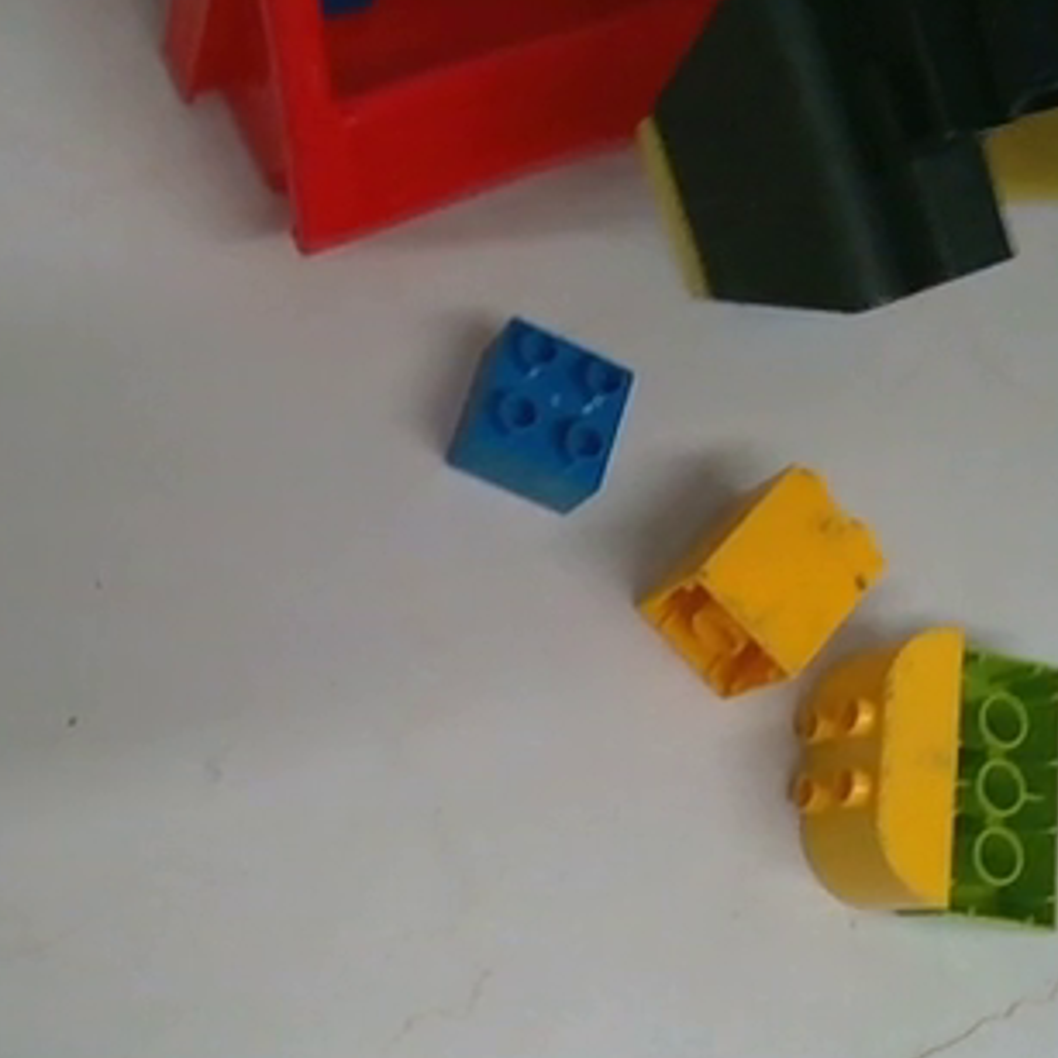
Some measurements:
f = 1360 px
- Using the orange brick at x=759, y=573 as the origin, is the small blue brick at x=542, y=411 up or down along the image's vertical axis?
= up
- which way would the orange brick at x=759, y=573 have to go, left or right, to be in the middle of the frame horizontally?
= left
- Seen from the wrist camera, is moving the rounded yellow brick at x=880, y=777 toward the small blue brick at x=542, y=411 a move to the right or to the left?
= left
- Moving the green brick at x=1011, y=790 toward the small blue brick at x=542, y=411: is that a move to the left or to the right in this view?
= left
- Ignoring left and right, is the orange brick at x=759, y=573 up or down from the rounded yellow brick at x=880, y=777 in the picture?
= up
